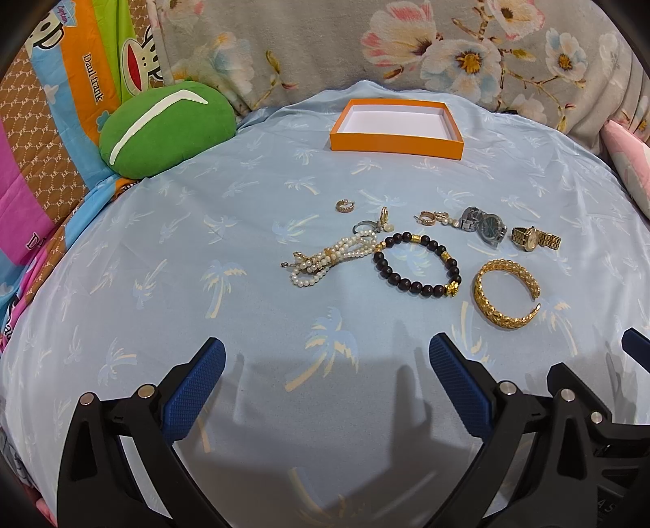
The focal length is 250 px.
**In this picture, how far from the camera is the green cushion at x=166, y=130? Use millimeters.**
416 millimeters

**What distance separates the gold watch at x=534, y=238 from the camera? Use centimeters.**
17 centimeters

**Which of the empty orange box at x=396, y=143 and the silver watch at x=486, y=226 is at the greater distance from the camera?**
The empty orange box

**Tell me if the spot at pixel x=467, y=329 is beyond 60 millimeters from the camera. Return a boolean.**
True

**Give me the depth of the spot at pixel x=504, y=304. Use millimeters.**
142 millimeters

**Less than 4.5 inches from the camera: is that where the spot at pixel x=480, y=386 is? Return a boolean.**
True

